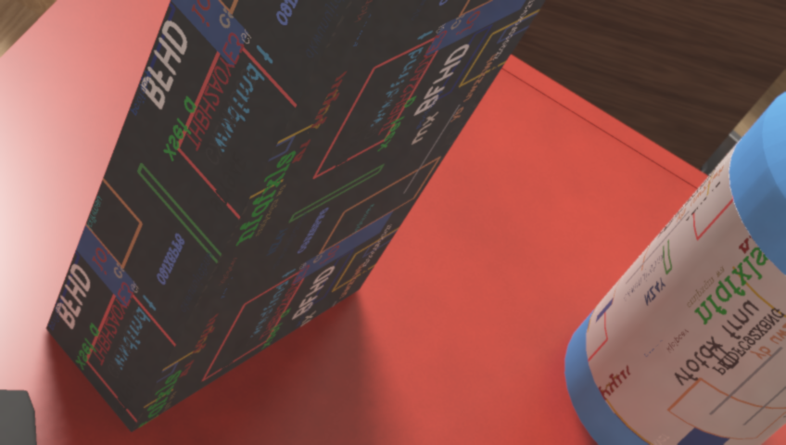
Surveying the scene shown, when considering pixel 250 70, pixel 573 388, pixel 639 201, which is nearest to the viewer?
pixel 250 70

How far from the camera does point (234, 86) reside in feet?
1.053

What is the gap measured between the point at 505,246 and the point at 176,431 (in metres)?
0.140

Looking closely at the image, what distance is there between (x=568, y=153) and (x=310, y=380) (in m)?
0.151

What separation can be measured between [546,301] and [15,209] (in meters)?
0.173

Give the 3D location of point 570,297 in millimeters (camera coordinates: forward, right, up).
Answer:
(504, 59, -25)

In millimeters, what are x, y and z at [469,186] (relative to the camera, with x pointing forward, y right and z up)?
(516, 26, 12)

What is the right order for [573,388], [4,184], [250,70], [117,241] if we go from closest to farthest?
[250,70], [117,241], [4,184], [573,388]

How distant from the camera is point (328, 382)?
44.7cm

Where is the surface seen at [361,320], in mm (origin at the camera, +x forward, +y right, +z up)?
(465, -10, -30)

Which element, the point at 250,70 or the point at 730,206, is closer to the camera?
the point at 250,70

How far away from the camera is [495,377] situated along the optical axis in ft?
1.547

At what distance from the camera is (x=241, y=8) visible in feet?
1.015

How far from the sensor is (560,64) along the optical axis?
1.151 metres

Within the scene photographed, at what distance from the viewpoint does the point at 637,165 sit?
0.555 m

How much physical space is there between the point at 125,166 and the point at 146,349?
0.176 feet

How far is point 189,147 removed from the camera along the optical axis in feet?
1.118

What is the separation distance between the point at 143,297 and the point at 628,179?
8.95 inches

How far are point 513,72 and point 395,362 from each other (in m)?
0.146

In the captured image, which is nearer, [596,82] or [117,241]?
[117,241]

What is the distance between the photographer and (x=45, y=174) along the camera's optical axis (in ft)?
1.486

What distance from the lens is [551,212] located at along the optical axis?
52.4 centimetres
